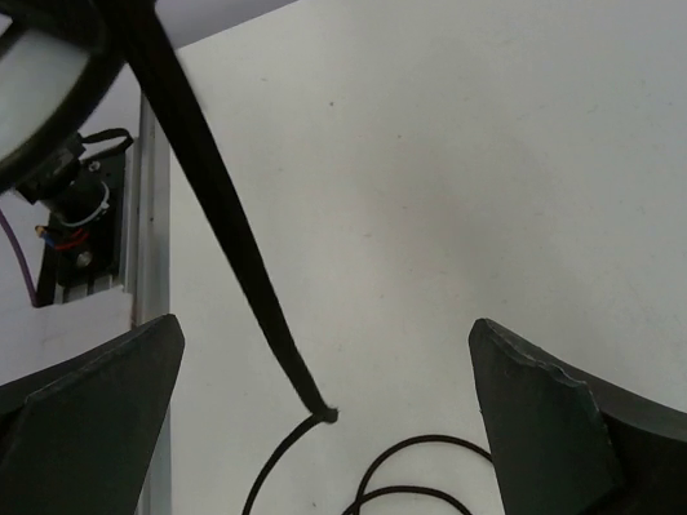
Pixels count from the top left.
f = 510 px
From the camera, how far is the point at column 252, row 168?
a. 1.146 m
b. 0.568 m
b
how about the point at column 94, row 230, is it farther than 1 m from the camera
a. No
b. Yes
a
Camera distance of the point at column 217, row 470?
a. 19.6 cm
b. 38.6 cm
b
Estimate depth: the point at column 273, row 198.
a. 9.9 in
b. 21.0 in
b
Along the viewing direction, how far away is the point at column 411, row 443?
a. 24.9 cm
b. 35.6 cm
b
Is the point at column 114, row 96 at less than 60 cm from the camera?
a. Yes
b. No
b
